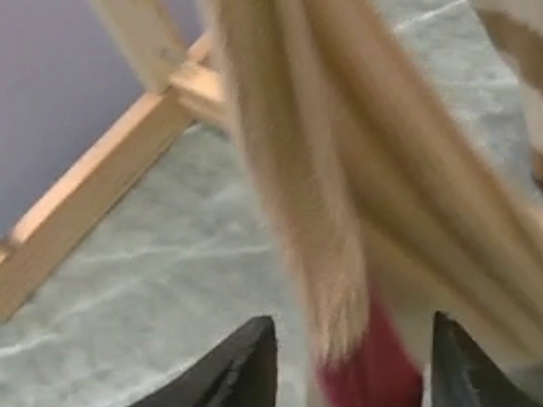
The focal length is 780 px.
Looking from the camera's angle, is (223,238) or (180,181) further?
(180,181)

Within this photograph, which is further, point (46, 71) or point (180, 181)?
point (46, 71)

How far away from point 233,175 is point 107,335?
0.091m

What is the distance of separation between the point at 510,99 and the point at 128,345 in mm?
195

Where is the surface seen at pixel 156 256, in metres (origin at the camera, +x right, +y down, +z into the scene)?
(-0.050, 0.024, 0.352)

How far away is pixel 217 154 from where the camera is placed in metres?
0.378

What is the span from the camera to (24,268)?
1.174 feet

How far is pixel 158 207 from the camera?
37.0 centimetres

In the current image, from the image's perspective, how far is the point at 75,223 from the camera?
1.208 feet

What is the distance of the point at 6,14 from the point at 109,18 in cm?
6.5

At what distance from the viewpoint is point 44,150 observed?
0.420 meters

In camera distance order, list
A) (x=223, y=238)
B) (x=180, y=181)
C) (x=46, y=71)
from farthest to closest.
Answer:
(x=46, y=71) → (x=180, y=181) → (x=223, y=238)

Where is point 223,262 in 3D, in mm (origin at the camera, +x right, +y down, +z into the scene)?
(-20, 26, 337)

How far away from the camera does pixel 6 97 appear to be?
399mm

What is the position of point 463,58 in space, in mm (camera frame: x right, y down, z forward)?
(90, -69, 360)

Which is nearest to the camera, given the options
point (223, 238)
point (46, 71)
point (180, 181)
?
point (223, 238)

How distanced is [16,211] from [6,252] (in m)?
0.076

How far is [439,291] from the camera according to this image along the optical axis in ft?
0.491

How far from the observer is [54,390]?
328 millimetres

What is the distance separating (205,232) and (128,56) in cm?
8.8

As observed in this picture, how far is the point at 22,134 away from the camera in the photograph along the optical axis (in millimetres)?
411

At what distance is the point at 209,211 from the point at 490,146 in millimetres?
129
